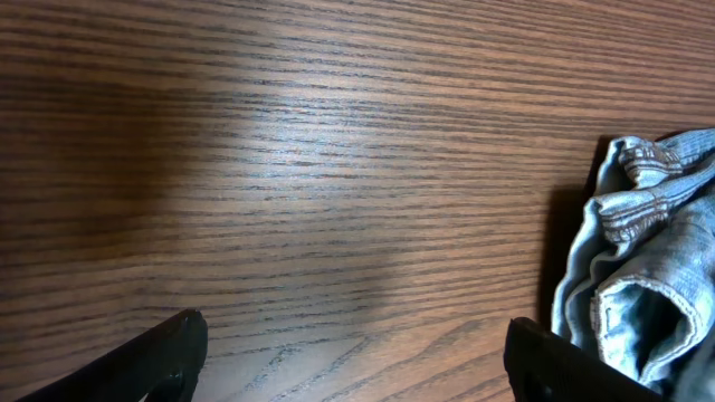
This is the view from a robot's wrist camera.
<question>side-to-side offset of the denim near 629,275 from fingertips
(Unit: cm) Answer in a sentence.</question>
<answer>The lateral offset of the denim near 629,275 from the gripper fingertips is 11.0 cm right.</answer>
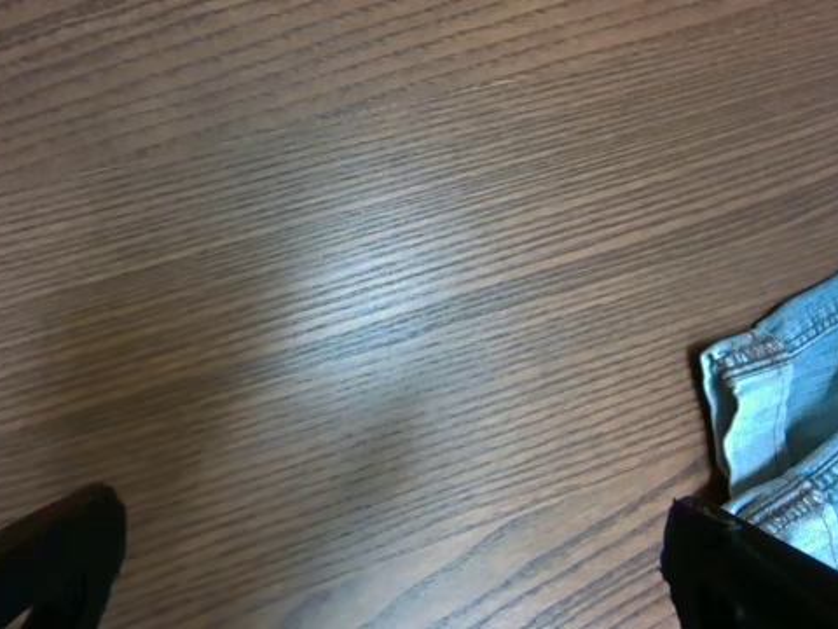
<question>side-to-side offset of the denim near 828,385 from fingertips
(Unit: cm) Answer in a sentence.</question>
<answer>The lateral offset of the denim near 828,385 from the gripper fingertips is 19.6 cm right.</answer>
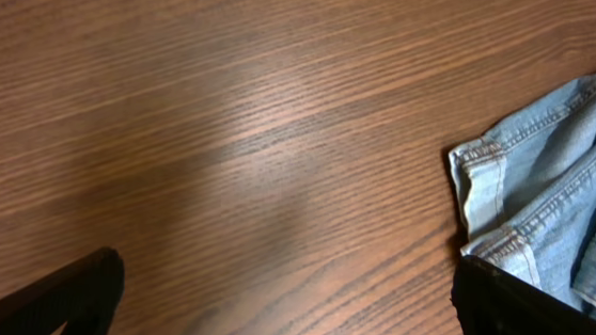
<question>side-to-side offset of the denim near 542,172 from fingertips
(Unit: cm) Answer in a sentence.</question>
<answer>The lateral offset of the denim near 542,172 from the gripper fingertips is 18.1 cm right.</answer>
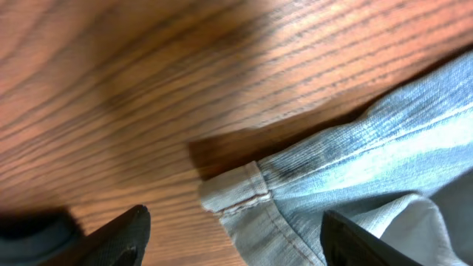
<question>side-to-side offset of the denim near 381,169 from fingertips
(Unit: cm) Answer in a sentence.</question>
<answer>The lateral offset of the denim near 381,169 from the gripper fingertips is 8.2 cm right.</answer>
